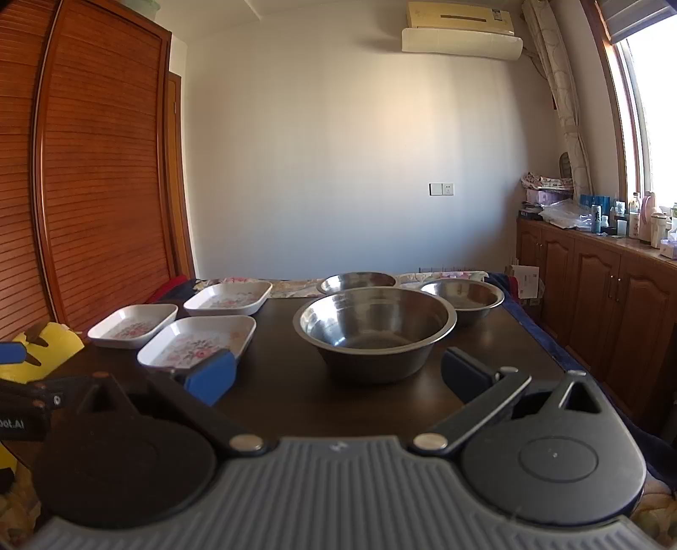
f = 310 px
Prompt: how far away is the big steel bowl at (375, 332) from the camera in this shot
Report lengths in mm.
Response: It's 382 mm away.

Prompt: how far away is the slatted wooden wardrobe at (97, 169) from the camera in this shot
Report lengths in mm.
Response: It's 817 mm away.

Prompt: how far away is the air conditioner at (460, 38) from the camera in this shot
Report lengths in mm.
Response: It's 1512 mm away.

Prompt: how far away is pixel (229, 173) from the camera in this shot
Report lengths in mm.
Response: It's 2138 mm away.

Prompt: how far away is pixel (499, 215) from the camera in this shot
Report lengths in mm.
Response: It's 2000 mm away.

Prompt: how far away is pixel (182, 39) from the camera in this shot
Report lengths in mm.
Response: It's 1772 mm away.

